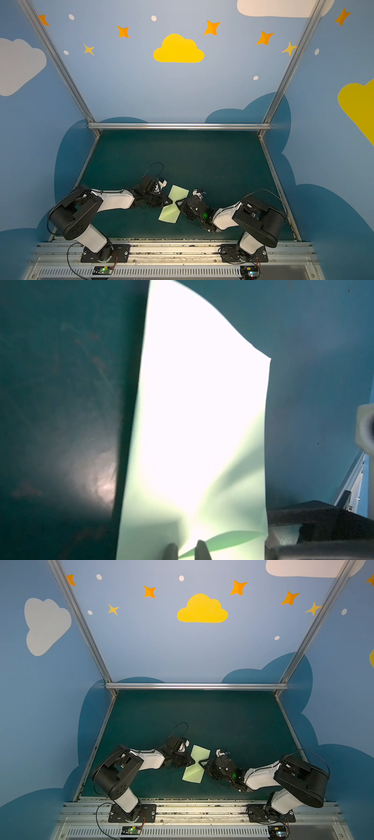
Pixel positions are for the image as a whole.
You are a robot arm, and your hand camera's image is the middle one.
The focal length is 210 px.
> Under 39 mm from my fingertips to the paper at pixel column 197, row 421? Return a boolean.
false
